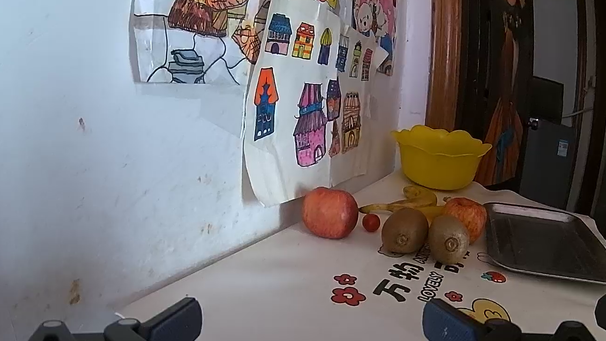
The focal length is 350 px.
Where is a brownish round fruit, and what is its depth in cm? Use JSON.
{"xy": [403, 231], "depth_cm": 38.2}
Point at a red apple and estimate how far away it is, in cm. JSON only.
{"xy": [328, 210], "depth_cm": 41.2}
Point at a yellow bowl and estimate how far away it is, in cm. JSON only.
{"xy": [440, 160], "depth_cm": 64.0}
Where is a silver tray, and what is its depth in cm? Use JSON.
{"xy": [528, 240], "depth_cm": 45.9}
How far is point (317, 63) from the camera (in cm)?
43.1
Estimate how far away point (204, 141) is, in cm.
30.3
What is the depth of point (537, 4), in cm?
184.9
